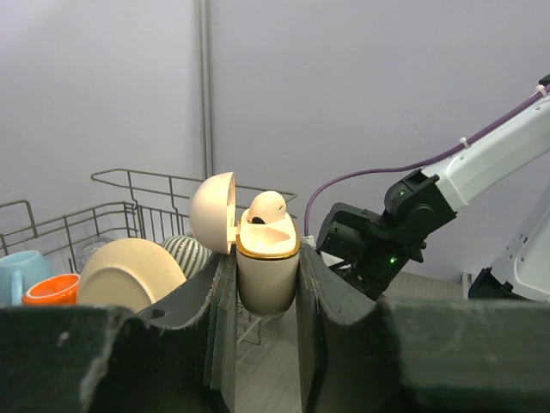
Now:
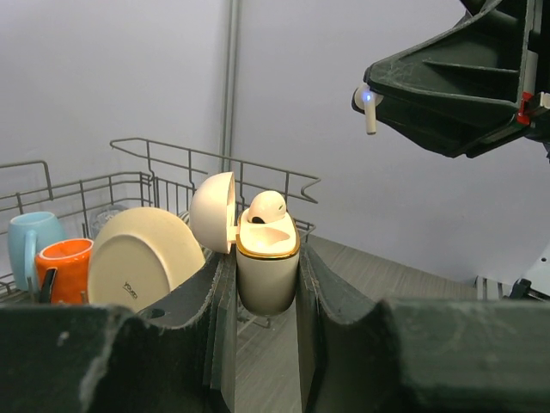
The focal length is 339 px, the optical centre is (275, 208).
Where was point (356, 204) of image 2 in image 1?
hidden
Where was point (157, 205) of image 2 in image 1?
[143, 232]
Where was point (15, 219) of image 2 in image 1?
[0, 261]
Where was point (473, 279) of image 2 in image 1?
[458, 276]
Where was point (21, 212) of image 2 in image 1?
[6, 253]
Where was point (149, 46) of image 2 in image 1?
[122, 79]
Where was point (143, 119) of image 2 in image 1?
[123, 150]
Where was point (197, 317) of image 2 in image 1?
on the gripper
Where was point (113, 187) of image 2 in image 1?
[97, 219]
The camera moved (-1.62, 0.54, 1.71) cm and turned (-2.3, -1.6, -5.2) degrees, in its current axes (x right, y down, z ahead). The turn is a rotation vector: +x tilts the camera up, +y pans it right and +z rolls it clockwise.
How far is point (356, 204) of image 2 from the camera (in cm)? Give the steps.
In image 1: hidden, so can't triangulate
Depth ≈ 85.4 cm
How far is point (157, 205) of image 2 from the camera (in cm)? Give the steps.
In image 1: (143, 232)
Lens distortion: small
Corrected for the turn = (143, 232) rotated by (2.3, 1.6, 5.2) degrees = (153, 207)
Disparity in x = 153 − 157 = -4 px, too small to triangulate
Depth ≈ 74.4 cm
